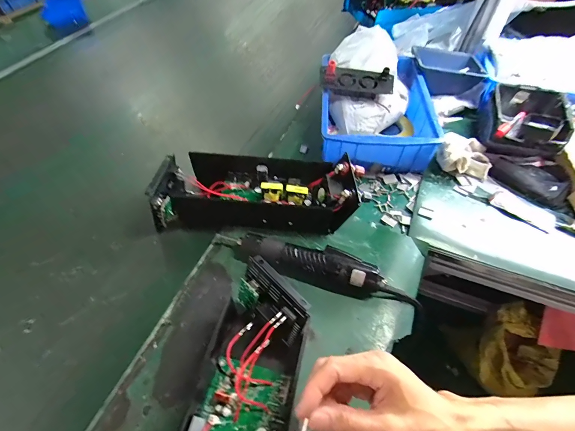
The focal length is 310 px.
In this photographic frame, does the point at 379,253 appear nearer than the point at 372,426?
No

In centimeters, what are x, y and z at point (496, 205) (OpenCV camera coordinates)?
(34.2, -1.6, 51.0)

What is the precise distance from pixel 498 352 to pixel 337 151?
0.77 meters

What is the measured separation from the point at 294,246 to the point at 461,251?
0.27 metres

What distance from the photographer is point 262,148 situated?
26.43 inches

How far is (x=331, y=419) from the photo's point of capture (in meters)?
0.24

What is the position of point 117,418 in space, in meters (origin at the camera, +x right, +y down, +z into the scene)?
(-0.184, 0.221, 0.339)

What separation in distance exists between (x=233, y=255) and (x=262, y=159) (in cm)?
16.3

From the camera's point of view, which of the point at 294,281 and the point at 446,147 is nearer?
the point at 294,281

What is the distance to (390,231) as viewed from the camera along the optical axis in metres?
0.49

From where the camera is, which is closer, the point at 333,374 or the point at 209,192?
the point at 333,374

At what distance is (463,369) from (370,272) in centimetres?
88.1

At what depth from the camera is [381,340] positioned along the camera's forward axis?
397mm

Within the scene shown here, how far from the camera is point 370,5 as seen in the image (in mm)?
806

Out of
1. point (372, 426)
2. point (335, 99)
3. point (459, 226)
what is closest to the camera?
point (372, 426)

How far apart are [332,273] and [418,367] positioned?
87.5cm

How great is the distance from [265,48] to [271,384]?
0.88 meters

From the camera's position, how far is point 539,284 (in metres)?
0.43

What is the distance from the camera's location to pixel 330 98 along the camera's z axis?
0.59m

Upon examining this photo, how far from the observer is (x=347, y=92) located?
0.58m

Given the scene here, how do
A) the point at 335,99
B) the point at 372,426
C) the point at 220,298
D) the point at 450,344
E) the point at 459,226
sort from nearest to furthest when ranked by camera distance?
the point at 372,426 → the point at 220,298 → the point at 459,226 → the point at 335,99 → the point at 450,344

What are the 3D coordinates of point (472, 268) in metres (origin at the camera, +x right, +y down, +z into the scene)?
(0.281, 0.080, 0.475)

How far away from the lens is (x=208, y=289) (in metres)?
0.43
